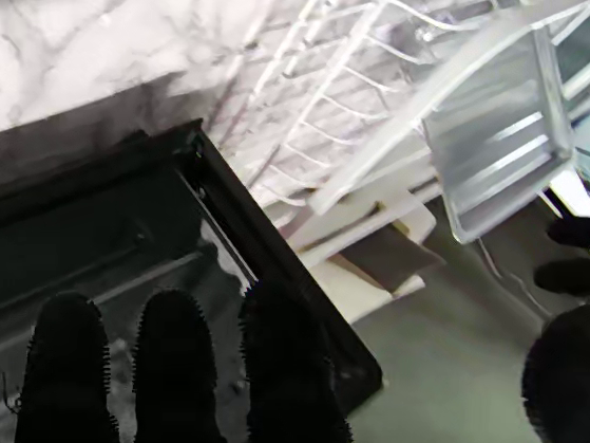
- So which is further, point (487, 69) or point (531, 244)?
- point (531, 244)
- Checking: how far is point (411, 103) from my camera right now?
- roughly 0.273 m
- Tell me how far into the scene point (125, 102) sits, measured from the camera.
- roughly 0.296 m
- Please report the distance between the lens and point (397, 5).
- roughly 0.427 m
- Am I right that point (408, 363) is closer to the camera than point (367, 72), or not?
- nope
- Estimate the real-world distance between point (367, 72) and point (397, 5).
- roughly 0.080 m
